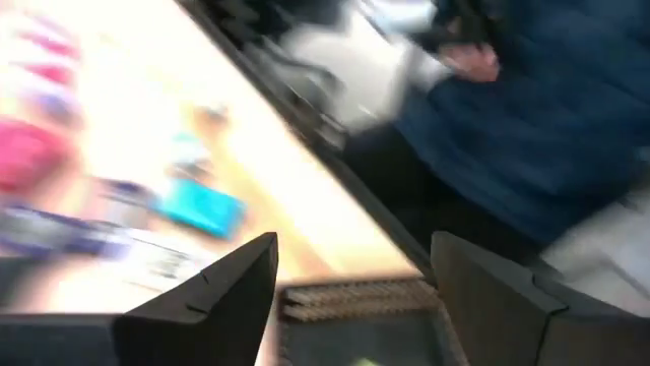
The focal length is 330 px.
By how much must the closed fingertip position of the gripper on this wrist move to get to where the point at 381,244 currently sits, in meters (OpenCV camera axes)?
(0.039, 0.034, 0.192)

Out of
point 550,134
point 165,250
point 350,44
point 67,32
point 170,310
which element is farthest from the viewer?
point 350,44

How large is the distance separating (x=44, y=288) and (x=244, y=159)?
18.4cm

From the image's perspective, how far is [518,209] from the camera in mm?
578

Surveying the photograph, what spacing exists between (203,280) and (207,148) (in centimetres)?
28.2

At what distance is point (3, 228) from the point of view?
0.791 ft

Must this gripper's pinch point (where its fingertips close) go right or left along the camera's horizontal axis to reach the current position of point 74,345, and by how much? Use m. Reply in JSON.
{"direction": "left", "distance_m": 0.037}

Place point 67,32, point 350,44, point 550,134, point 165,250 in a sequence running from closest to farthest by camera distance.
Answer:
1. point 165,250
2. point 67,32
3. point 550,134
4. point 350,44

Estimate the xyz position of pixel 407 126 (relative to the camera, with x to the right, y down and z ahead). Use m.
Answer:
(0.159, -0.119, 0.655)

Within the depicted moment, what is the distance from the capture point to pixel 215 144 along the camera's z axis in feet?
1.10

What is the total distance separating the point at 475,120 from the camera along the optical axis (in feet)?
1.81

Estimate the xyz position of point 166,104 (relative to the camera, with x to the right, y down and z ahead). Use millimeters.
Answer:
(-176, -89, 355)

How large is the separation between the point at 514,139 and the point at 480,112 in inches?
2.70

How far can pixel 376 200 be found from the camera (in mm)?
328

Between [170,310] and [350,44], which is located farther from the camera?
[350,44]

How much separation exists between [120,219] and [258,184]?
0.12 m

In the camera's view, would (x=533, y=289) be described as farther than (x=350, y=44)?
No

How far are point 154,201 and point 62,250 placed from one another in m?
0.07

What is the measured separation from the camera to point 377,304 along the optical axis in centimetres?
25.1

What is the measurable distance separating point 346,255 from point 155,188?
0.594 ft

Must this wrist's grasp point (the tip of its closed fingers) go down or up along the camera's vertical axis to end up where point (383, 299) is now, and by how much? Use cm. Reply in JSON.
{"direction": "down", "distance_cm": 6.6}

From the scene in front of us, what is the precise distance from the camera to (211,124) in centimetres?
34.9

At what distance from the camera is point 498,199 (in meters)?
0.59

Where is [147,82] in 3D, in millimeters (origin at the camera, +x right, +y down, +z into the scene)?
(-204, -117, 370)

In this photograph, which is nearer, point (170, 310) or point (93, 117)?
point (170, 310)

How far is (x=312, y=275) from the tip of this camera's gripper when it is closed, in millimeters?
175

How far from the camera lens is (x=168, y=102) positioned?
0.36m
